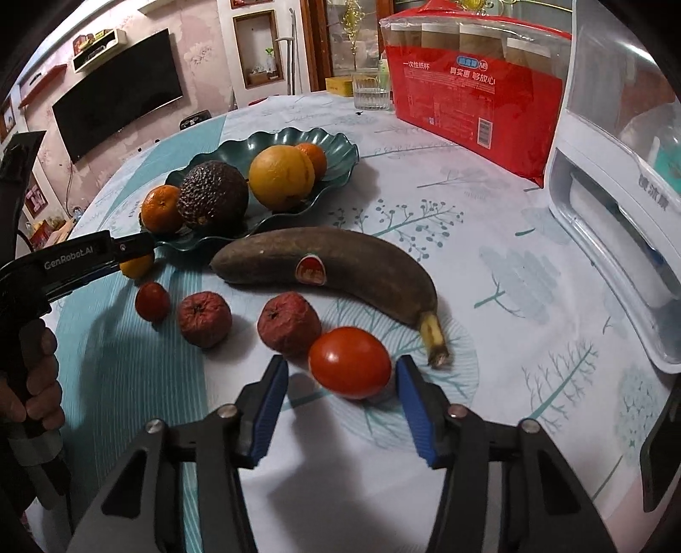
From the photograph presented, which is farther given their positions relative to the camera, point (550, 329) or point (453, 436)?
point (550, 329)

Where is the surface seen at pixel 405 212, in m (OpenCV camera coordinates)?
(0.053, -0.067, 0.205)

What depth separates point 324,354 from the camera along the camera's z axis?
108mm

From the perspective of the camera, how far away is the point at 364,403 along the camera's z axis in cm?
11.8

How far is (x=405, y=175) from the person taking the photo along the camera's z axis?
0.247m

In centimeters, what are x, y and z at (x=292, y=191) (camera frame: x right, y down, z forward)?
(-3.8, -7.8, 18.7)

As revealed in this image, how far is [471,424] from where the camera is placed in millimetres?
63

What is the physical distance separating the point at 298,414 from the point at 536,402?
129 mm

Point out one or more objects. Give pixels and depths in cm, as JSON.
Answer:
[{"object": "tomato", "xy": [350, 361], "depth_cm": 10.5}]

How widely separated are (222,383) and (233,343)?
2.6 centimetres

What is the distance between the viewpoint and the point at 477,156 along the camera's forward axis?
0.287 meters

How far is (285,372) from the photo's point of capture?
11.4 cm

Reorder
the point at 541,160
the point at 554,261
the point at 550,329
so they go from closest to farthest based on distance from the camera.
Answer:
1. the point at 550,329
2. the point at 554,261
3. the point at 541,160

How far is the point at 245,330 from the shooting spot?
0.148m

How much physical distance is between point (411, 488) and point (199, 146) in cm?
58.7

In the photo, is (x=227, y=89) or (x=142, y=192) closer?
(x=142, y=192)

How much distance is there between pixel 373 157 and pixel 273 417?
288 millimetres

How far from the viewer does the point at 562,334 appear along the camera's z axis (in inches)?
4.96
